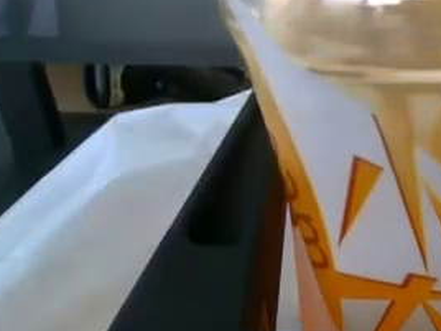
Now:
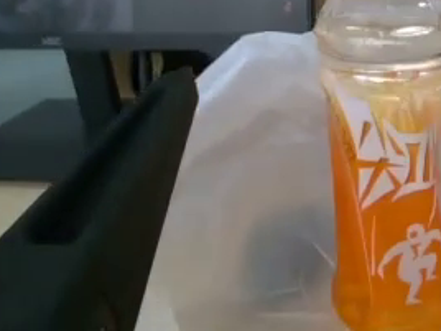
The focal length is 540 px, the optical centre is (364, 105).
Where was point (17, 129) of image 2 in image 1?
out of view
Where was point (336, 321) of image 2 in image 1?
out of view
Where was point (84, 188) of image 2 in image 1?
on the gripper
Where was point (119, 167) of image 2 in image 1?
on the gripper
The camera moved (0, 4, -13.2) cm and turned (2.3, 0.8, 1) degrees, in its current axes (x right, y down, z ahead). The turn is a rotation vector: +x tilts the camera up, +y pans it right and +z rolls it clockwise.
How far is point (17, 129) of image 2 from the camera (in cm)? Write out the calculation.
Match in image 1: out of view, so can't triangulate
Depth ≈ 57.3 cm
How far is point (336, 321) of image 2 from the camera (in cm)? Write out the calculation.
Match in image 1: out of view, so can't triangulate
Depth ≈ 29.7 cm
